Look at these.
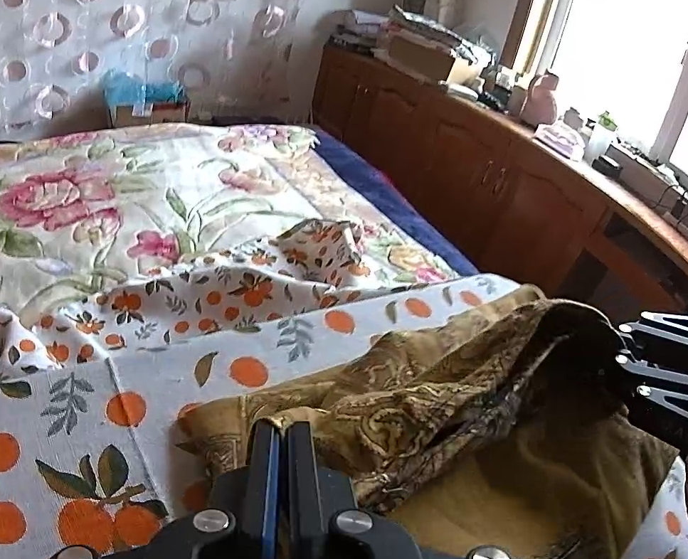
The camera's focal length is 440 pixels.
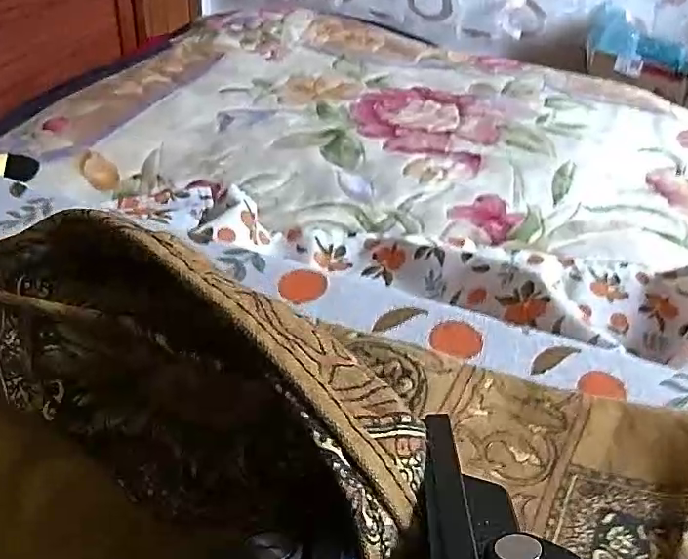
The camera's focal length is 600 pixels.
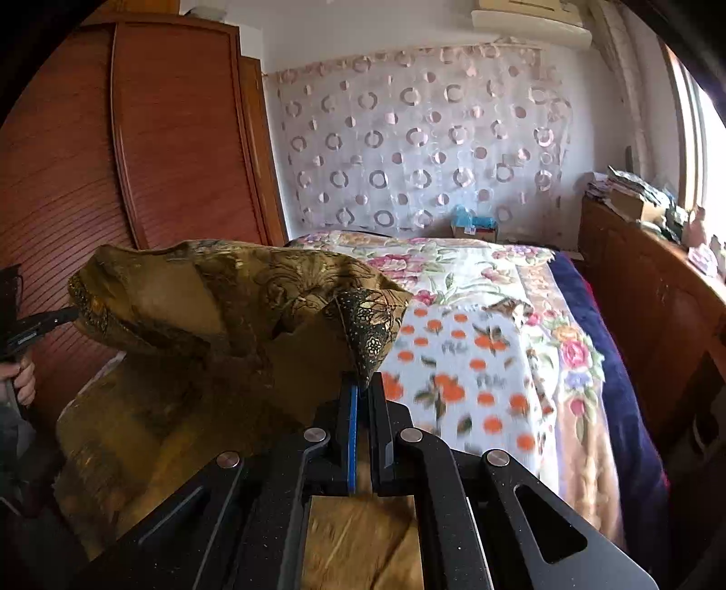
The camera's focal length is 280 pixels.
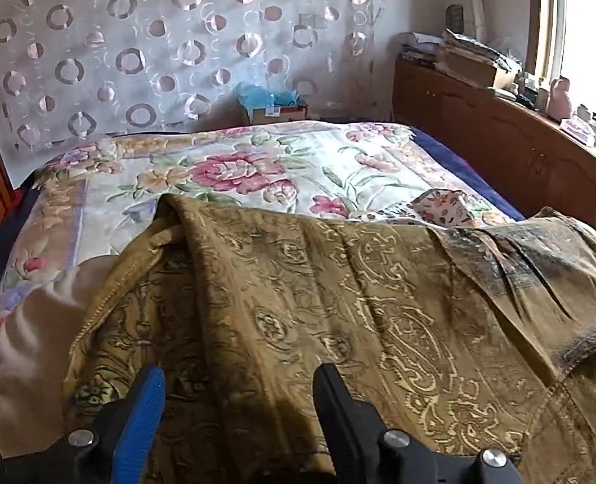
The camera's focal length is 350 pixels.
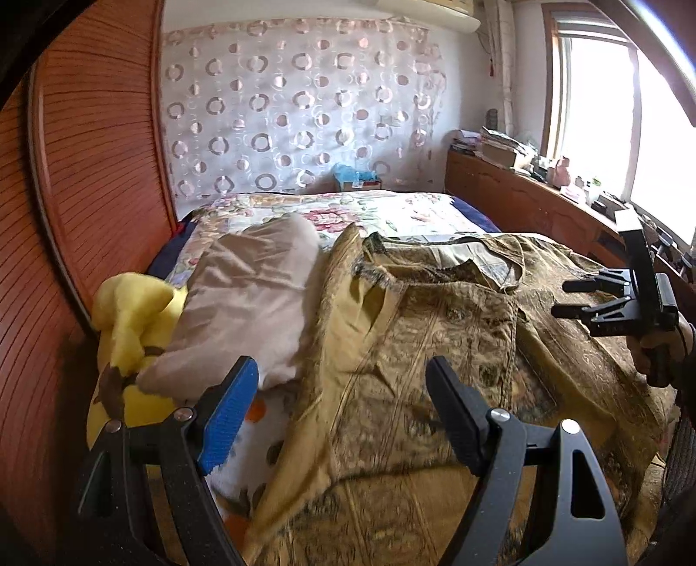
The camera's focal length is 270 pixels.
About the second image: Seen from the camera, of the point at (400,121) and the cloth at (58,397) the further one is the point at (400,121).
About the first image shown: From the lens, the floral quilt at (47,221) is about 26.6in away.
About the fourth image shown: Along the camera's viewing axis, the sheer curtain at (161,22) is 54.5in out.
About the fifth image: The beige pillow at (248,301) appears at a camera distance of 8.9in.
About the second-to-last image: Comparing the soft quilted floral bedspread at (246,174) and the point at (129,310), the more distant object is the soft quilted floral bedspread at (246,174).
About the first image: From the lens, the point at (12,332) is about 15.7in away.
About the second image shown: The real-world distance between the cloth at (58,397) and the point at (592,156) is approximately 39.5in.
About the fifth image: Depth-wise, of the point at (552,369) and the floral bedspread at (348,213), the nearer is the point at (552,369).
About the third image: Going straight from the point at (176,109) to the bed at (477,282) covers 55.0in.
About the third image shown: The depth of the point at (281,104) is 70.4in.
